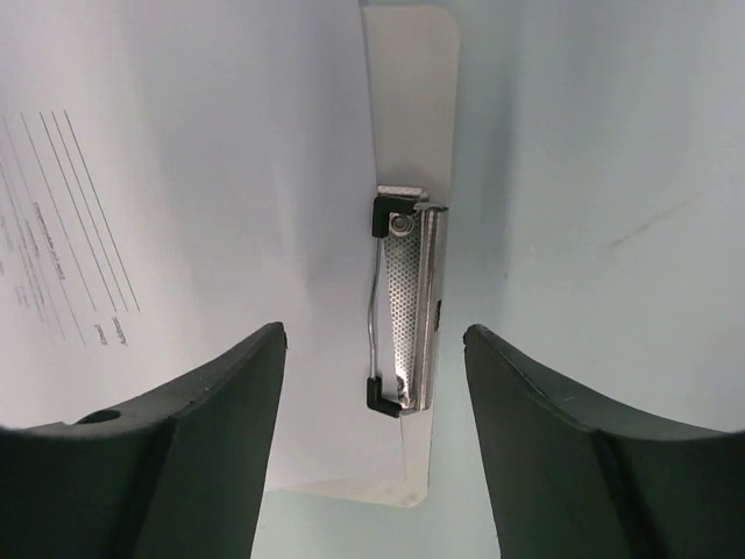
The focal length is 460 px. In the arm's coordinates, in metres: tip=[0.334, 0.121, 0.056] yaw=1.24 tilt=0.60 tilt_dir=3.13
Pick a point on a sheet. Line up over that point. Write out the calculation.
Sheet: pixel (187, 181)
Spot straight below the gripper: (397, 289)
Gap right in the image ~ -0.089 m
Gap up in the image ~ 0.043 m
Image right, in the arm's axes = (cos(yaw), sin(yaw)) = (cos(1.24), sin(1.24)) = (0.325, 0.946)
Image up, in the arm's axes = (-sin(yaw), cos(yaw)) = (-0.946, 0.325)
Move = gap right * image right + gap up * image up = -0.089 * (0.325, 0.946) + 0.043 * (-0.946, 0.325) = (-0.070, -0.070) m
New position = tip + move = (0.334, 0.121) + (-0.070, -0.070) = (0.264, 0.051) m
Length of the move = sqrt((-0.070)**2 + (-0.070)**2) = 0.099 m
Lined up before moving (within 0.02 m)? 0.099 >= 0.02, so no
